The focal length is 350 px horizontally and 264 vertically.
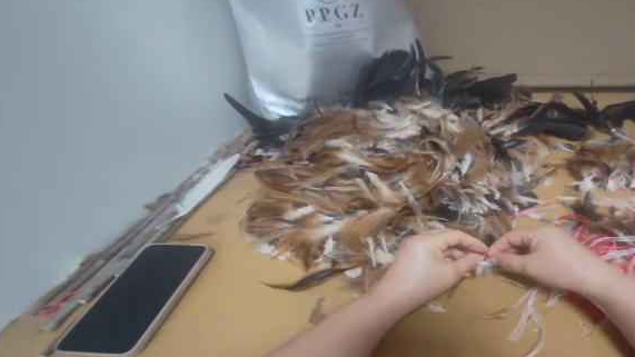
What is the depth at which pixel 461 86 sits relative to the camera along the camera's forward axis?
0.64m

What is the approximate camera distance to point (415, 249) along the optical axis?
0.953ft

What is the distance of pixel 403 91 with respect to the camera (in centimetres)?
59.2

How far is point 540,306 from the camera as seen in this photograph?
0.874ft

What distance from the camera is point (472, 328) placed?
27.0cm

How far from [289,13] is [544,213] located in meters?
0.49

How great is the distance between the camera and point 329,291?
0.37m

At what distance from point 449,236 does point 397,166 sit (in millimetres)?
132

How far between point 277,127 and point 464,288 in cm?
44.6

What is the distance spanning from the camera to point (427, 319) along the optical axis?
295mm

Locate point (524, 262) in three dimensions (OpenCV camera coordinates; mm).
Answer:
(175, 92, 265)

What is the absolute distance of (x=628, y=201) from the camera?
333 mm

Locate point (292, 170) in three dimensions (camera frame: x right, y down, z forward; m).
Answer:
(-0.024, -0.010, 0.446)

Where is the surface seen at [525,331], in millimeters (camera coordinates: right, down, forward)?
(176, 176, 249)

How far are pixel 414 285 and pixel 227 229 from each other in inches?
11.20

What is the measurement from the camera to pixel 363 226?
37.8 cm

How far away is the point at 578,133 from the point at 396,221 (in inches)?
15.39
